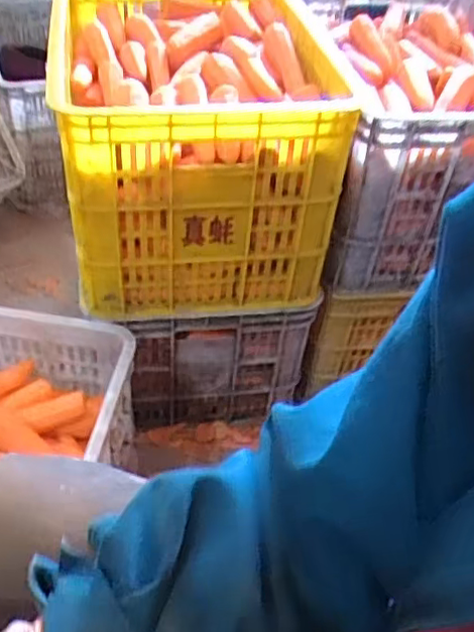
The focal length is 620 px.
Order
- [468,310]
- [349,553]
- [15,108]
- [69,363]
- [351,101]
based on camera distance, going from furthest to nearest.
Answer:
1. [15,108]
2. [69,363]
3. [351,101]
4. [349,553]
5. [468,310]

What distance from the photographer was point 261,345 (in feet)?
3.103

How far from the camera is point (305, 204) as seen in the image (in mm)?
779

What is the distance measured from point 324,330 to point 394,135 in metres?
0.323

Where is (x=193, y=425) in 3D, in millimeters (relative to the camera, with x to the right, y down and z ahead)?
(-75, 187, 1035)

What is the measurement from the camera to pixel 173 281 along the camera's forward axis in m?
0.849

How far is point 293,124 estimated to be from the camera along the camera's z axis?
70.2cm

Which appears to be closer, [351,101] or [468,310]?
[468,310]

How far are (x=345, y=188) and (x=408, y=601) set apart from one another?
609 mm

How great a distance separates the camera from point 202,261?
32.58 inches

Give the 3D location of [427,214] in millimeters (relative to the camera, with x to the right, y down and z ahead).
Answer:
(257, -136, 868)

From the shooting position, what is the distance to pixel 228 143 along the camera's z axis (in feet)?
2.357

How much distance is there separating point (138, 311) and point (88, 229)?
143mm

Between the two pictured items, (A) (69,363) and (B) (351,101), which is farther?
(A) (69,363)

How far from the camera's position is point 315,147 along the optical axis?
727 mm

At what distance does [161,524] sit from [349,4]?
1046mm

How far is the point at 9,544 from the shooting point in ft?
1.199

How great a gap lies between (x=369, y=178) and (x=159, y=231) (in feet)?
0.892

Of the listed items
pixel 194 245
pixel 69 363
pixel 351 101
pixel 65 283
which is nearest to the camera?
pixel 351 101

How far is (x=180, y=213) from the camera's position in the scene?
0.767m

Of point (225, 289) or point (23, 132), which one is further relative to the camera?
point (23, 132)

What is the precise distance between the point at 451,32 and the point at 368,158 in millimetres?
397

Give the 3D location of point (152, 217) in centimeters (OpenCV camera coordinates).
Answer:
(-10.4, -12.1, 76.9)
